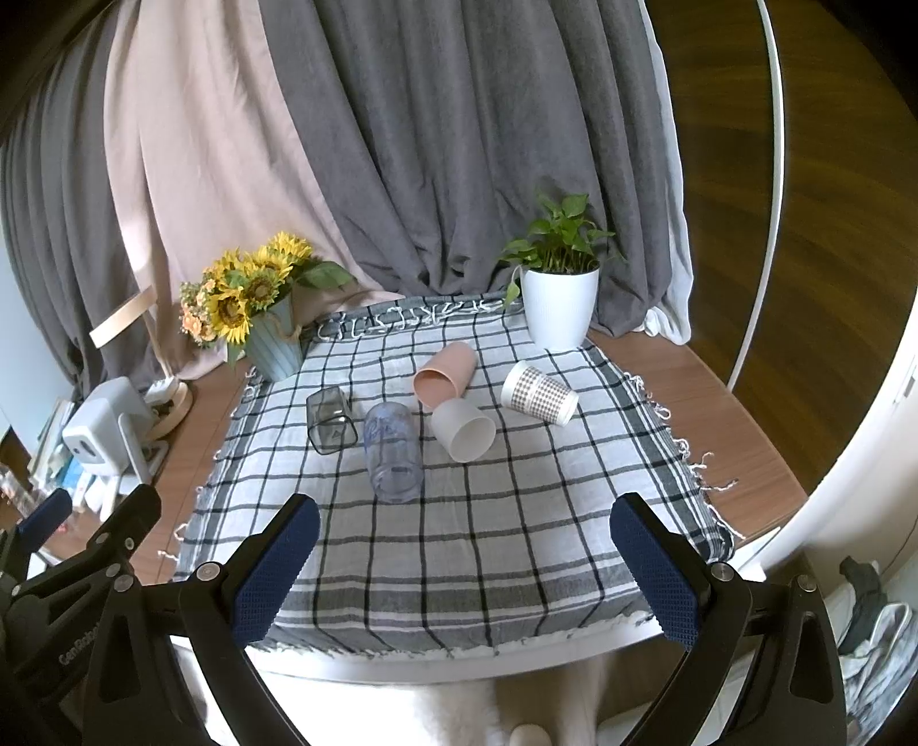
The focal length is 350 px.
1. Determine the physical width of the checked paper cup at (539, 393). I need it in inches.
2.4 in
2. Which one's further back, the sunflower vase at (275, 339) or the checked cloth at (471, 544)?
the sunflower vase
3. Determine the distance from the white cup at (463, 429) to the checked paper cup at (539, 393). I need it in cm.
11.7 cm
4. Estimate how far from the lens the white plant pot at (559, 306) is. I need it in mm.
558 mm
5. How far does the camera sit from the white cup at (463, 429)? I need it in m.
0.421 m
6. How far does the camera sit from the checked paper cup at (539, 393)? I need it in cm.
46.3 cm
